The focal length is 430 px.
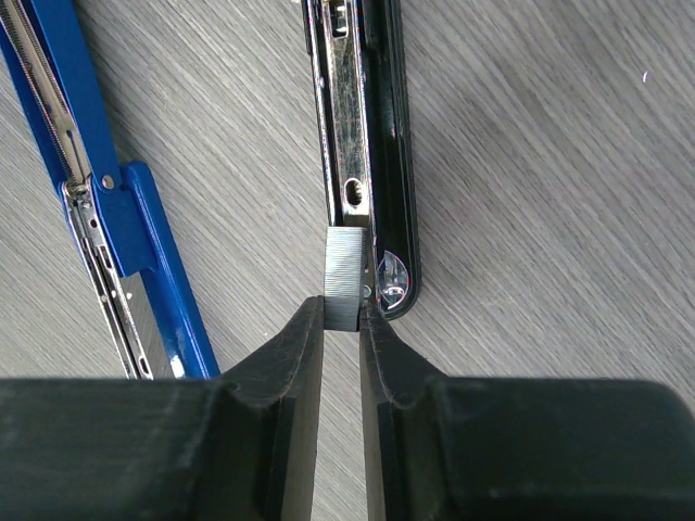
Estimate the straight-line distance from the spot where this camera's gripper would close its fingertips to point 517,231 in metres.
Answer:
0.08

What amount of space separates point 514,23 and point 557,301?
104 mm

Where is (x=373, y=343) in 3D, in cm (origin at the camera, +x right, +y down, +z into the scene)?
(0.6, 2.0, 10.2)

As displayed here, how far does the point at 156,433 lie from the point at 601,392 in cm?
3.4

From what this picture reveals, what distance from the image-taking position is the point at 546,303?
171 mm

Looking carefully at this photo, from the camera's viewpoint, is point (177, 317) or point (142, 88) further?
point (177, 317)

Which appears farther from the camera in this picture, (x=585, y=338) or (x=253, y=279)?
(x=253, y=279)

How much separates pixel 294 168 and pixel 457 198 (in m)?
0.07

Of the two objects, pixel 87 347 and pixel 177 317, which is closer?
pixel 177 317

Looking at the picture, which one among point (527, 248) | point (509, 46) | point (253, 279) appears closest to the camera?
point (509, 46)

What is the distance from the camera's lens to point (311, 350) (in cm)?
10.0

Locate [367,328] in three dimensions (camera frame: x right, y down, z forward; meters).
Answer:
(0.005, 0.018, 0.114)

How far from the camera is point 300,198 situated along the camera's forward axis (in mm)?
182

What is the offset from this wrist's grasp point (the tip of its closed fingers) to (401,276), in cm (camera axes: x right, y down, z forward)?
(2.2, -1.2, 1.1)

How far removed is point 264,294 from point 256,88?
0.09m

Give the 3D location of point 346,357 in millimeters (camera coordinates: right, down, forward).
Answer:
(-1, 47, 205)

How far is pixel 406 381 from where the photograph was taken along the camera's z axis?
79 mm

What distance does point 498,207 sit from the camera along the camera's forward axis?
163 mm

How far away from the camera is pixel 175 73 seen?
17.7cm

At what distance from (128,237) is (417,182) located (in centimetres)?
12.8

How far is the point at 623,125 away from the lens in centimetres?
14.4

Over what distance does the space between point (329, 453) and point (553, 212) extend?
0.544ft

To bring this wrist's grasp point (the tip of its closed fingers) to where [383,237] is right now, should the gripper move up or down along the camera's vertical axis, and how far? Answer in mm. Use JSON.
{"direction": "up", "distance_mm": 26}

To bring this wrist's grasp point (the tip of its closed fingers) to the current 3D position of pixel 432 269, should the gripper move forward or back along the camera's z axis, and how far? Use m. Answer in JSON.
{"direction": "forward", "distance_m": 0.029}

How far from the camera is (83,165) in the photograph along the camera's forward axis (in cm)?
17.5

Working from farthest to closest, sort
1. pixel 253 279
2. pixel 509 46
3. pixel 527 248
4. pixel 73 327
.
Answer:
pixel 73 327 → pixel 253 279 → pixel 527 248 → pixel 509 46

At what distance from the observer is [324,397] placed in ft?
0.71
